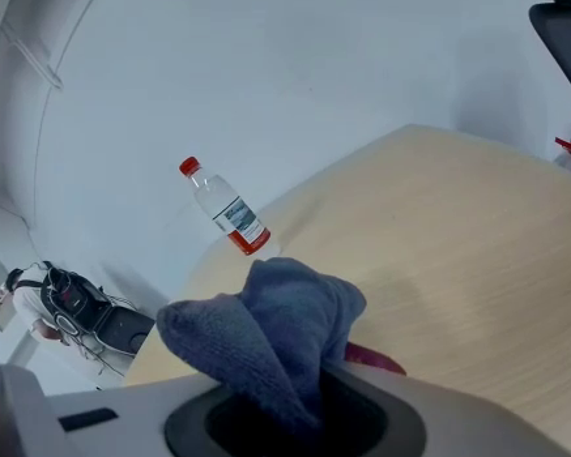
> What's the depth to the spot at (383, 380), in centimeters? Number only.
6.2
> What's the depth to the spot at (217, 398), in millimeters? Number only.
53
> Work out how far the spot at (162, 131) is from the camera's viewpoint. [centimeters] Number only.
75.5
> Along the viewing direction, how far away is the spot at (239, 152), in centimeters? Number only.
75.0
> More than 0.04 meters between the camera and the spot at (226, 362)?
yes
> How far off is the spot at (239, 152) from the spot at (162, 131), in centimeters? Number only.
36.6
